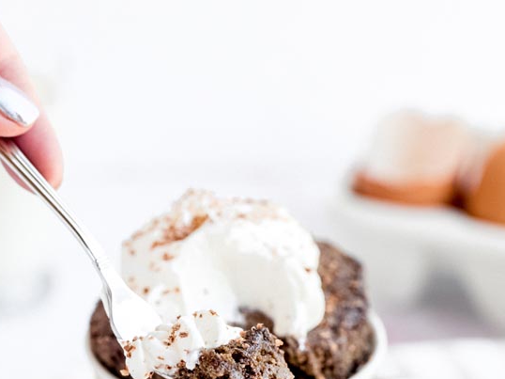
What depth would a depth sensor at the camera report for the whipped cream at pixel (228, 262)? Use inches.
Answer:
13.6 in
Which one is less deep in the scene, the chocolate mug cake or the surface at (433, 262)?
Answer:
The chocolate mug cake
Find the depth of the surface at (229, 218). Use inches.
Answer:
13.7 in
Please report the distance between the lens and the surface at (306, 297). Use inches.
Answer:
13.5 in
Say whether the surface at (146, 69) is located less than 60 in from the camera that shot this.
Answer:
Yep
Please give distance of the chocolate mug cake at pixel (252, 295) from the whipped cream at pixel (228, 262). Use inches.
Answer:
0.4 in
The surface at (306, 297) and the surface at (433, 262): distance? Use inches.
Answer:
11.2 in
